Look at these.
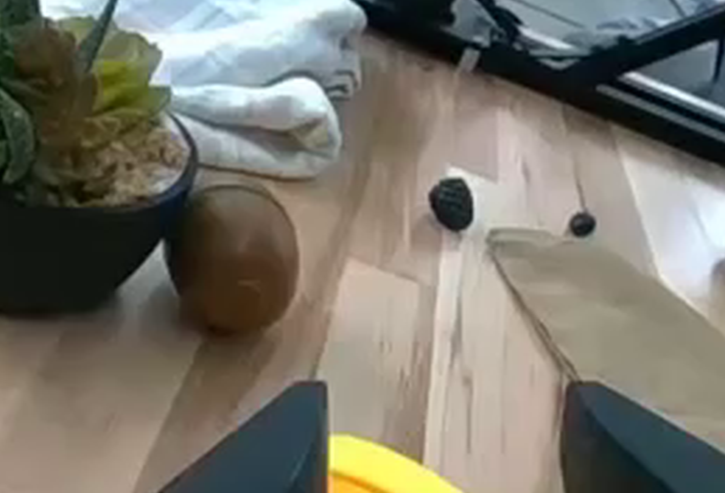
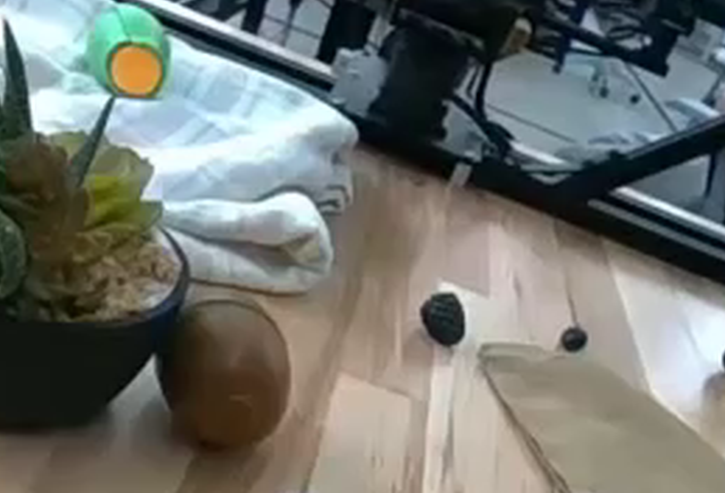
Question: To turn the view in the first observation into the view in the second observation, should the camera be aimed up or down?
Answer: up

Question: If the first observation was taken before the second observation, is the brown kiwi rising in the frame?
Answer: no

